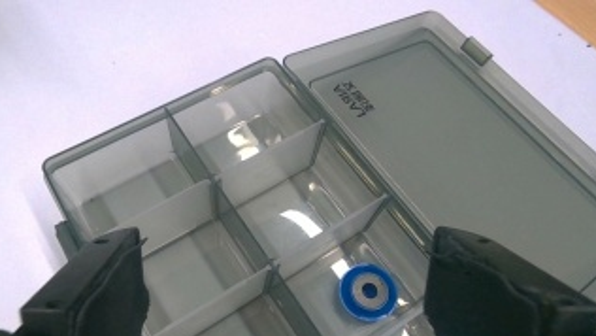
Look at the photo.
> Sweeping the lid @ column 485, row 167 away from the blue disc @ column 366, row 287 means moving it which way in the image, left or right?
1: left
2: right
2
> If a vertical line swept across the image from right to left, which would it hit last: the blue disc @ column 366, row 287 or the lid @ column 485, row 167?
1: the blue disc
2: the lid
1
